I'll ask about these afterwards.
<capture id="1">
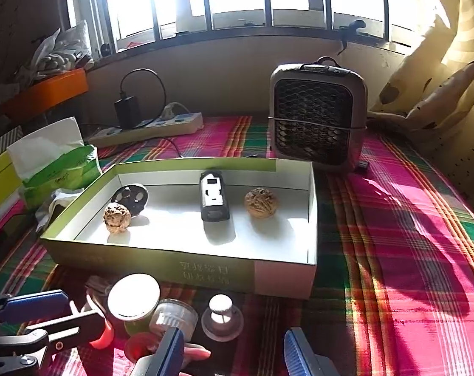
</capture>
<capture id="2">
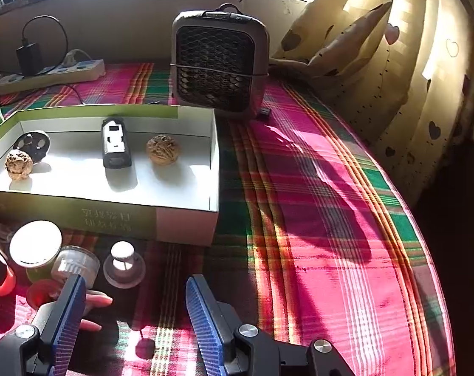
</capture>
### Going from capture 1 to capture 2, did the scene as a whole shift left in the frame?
yes

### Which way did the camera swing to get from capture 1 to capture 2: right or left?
right

